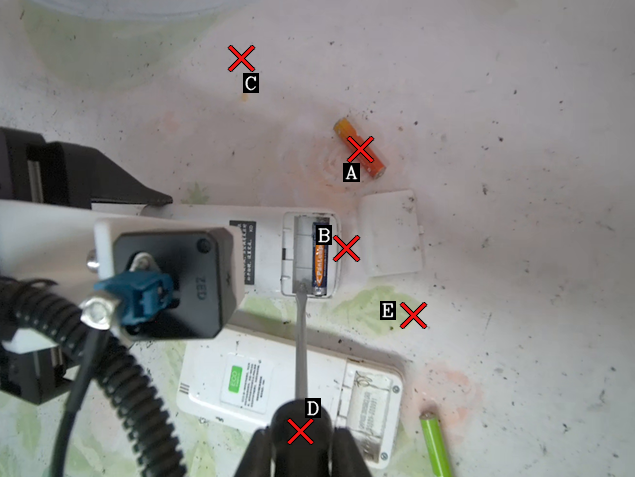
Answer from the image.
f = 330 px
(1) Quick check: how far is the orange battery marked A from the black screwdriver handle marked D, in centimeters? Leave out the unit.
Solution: 17
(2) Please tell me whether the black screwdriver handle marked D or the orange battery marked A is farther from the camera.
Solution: orange battery
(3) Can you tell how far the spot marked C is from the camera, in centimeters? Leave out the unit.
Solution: 24
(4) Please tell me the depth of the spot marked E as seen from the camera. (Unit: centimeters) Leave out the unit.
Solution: 20
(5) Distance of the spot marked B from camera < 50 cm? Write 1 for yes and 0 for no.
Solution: 1
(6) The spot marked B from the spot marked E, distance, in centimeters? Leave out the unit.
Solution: 6
